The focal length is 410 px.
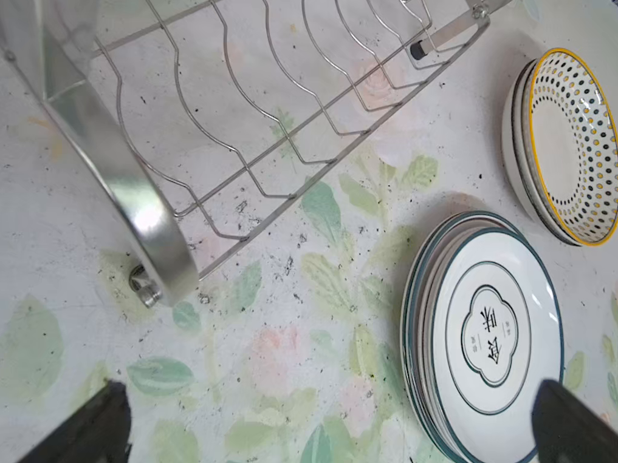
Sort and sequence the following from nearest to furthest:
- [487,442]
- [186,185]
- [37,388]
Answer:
[37,388], [186,185], [487,442]

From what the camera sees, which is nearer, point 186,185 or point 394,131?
point 186,185

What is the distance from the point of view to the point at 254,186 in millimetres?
287

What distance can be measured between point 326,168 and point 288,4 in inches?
4.97

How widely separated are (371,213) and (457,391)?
149 millimetres

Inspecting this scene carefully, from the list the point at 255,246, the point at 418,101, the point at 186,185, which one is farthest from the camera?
the point at 418,101

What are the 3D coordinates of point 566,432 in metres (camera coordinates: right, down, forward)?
(0.053, 0.038, 0.085)

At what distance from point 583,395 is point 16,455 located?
0.53 metres

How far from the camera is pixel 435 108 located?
0.39 m

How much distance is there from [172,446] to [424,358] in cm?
17.4

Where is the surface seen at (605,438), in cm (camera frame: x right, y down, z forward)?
(5.4, 3.5, 7.6)

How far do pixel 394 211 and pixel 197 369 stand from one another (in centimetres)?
19.2

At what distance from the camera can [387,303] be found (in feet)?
1.12

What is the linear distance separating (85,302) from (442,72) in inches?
14.14

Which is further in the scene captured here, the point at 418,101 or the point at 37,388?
the point at 418,101

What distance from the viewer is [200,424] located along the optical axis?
0.26m

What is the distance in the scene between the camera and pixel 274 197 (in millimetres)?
294

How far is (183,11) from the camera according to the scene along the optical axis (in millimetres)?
266

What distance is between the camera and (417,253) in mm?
335

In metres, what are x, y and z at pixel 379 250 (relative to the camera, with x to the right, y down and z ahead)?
(0.059, 0.013, 0.342)

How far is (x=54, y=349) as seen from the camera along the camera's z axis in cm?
22.7

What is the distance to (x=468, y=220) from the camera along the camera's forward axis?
0.36m

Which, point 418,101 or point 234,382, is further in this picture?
point 418,101
